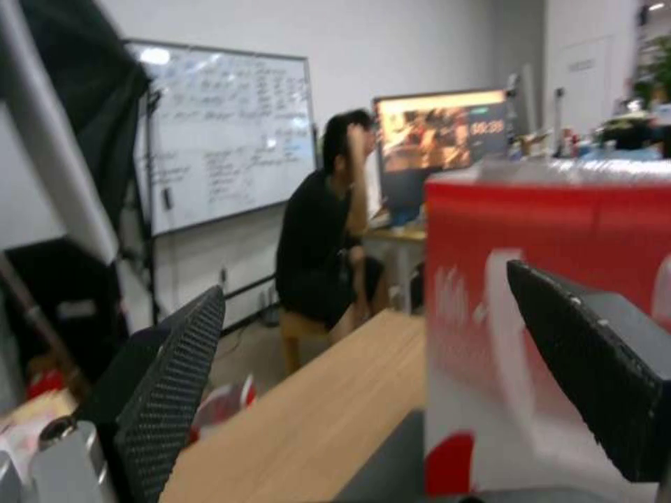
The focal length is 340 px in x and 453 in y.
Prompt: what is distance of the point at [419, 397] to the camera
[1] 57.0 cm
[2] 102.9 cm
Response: [1]

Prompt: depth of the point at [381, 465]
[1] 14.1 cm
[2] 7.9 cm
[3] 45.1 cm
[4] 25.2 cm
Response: [3]

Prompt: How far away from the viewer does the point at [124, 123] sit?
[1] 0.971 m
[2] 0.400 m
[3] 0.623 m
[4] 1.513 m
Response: [1]

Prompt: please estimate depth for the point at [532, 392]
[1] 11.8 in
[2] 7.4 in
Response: [1]

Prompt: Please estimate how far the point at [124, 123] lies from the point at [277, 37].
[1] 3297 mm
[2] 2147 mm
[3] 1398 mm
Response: [2]

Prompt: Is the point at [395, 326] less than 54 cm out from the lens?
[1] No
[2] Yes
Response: [1]

